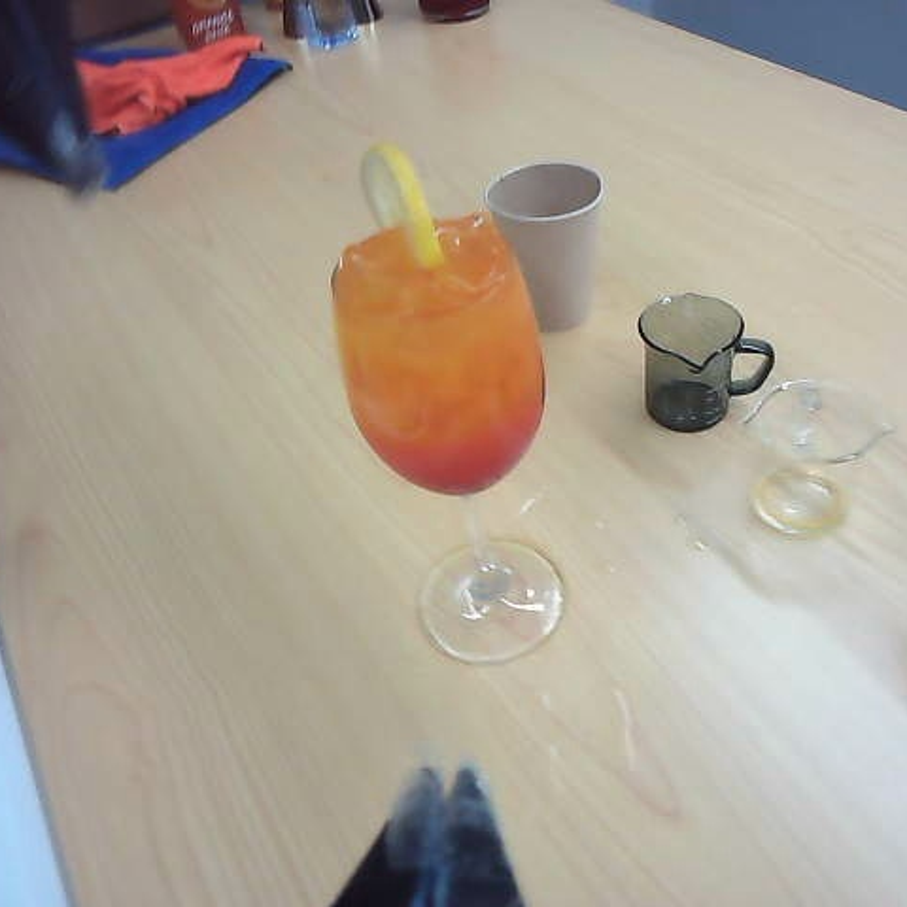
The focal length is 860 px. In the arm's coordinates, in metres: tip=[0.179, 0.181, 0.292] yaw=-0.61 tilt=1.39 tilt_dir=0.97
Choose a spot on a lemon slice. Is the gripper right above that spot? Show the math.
Lemon slice: at (401, 201)
Where the gripper would land: below the image
Offset right in the image ≈ -0.042 m
Offset up in the image ≈ 0.232 m
Image right, in the arm's axes = (cos(yaw), sin(yaw)) = (cos(-0.61), sin(-0.61)) = (0.820, -0.573)
Image up, in the arm's axes = (-sin(yaw), cos(yaw)) = (0.573, 0.820)
Move = offset right · image right + offset up · image up = -0.042 · (0.820, -0.573) + 0.232 · (0.573, 0.820) = (0.098, 0.214) m
New position = tip + move = (0.179, 0.181) + (0.098, 0.214) = (0.277, 0.395) m
Length of the move = √(0.098² + 0.214²) = 0.235 m
Lined up (within 0.02 m)? 0.235 ≥ 0.02, so no
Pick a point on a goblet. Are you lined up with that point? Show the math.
Goblet: at (443, 358)
Where the gripper would land: below the image
Offset right in the image ≈ -0.028 m
Offset up in the image ≈ 0.188 m
Image right, in the arm's axes = (cos(yaw), sin(yaw)) = (cos(-0.61), sin(-0.61)) = (0.820, -0.573)
Image up, in the arm's axes = (-sin(yaw), cos(yaw)) = (0.573, 0.820)
Move = offset right · image right + offset up · image up = -0.028 · (0.820, -0.573) + 0.188 · (0.573, 0.820) = (0.085, 0.170) m
New position = tip + move = (0.179, 0.181) + (0.085, 0.170) = (0.264, 0.351) m
Length of the move = √(0.085² + 0.170²) = 0.190 m
Lined up (within 0.02 m)? 0.190 ≥ 0.02, so no
